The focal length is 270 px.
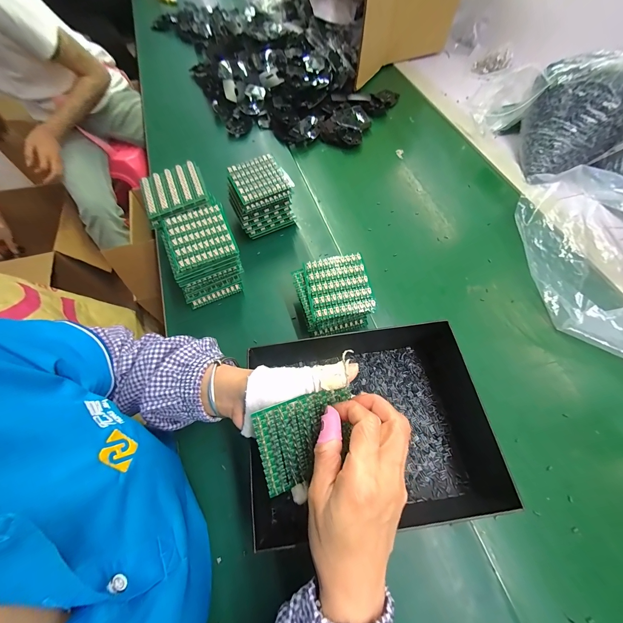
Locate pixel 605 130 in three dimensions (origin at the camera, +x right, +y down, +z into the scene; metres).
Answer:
(0.520, -0.322, 0.481)

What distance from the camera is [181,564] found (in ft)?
0.702

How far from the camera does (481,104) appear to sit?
1.927ft

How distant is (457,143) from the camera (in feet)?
2.213

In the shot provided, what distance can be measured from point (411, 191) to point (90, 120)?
3.842 feet

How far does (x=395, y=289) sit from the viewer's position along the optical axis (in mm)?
445

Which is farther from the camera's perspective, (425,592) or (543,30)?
(543,30)

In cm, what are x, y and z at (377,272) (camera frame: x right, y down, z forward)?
(11.0, -6.5, 45.7)

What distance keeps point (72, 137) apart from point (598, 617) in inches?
58.71

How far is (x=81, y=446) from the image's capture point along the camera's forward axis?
0.187 meters

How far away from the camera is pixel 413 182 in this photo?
0.557 meters

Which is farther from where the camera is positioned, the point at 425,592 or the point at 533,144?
the point at 533,144

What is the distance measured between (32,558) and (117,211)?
1.132 metres

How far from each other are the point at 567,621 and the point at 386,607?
24.0cm

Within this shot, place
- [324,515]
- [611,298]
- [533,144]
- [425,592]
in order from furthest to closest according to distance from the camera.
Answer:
[533,144] → [611,298] → [425,592] → [324,515]

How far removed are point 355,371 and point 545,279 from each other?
412mm

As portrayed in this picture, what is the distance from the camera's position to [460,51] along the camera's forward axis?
82.6 cm

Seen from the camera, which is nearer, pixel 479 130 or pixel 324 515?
pixel 324 515

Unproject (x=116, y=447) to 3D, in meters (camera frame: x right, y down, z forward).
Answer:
(-0.148, 0.103, 0.204)

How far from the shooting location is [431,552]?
0.939 feet

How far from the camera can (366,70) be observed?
0.685 m

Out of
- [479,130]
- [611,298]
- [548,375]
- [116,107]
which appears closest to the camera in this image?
[548,375]

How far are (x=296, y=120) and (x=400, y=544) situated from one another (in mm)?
769
